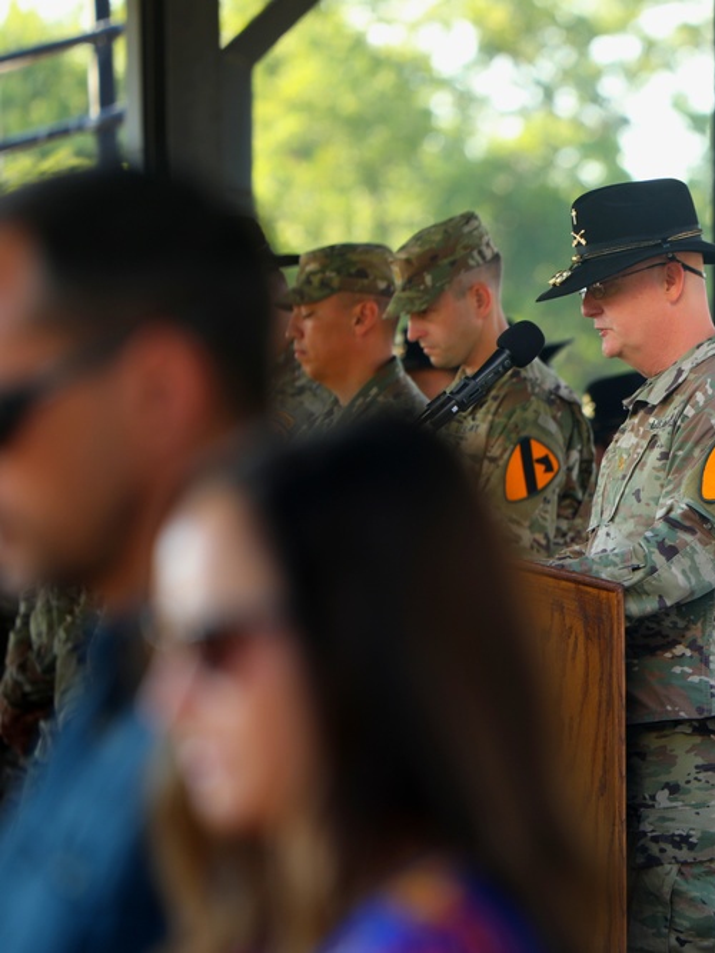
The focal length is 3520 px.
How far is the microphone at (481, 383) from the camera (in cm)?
876.6
